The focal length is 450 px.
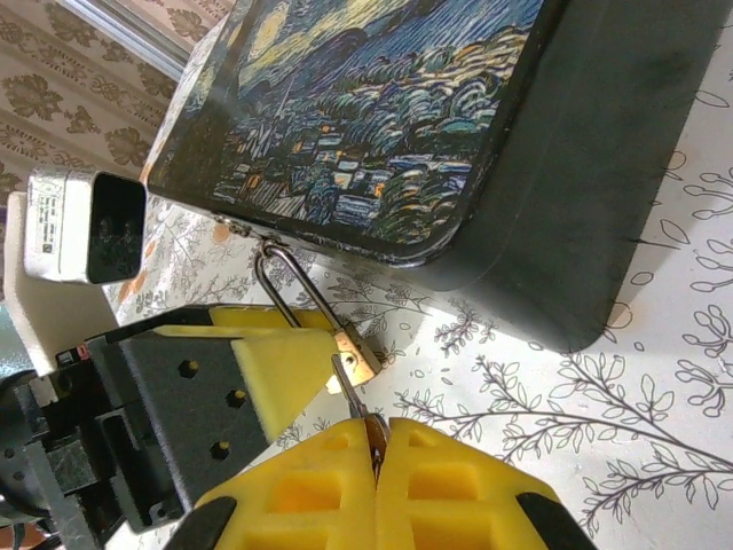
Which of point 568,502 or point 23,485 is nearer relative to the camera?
point 568,502

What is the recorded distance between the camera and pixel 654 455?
12.1cm

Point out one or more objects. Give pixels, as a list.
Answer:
- key [351, 397]

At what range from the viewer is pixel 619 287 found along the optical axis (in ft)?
0.46

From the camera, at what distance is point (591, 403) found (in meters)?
0.14

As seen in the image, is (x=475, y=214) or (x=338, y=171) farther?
(x=338, y=171)

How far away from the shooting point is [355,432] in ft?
0.27

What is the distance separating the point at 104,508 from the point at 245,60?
0.20 meters

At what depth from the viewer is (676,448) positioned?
0.12 m

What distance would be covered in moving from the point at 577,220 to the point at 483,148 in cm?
4.2

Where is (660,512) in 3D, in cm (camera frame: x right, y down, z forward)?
(7.6, 6.2, 11.6)

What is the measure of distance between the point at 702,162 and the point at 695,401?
7.4 cm

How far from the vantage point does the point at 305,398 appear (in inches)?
6.13

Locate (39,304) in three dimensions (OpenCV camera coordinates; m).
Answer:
(-0.118, 0.011, 0.158)

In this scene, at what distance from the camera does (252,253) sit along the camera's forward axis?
325mm

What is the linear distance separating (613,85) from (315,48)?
0.10m

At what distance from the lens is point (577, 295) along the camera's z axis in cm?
12.4

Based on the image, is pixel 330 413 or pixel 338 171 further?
pixel 330 413
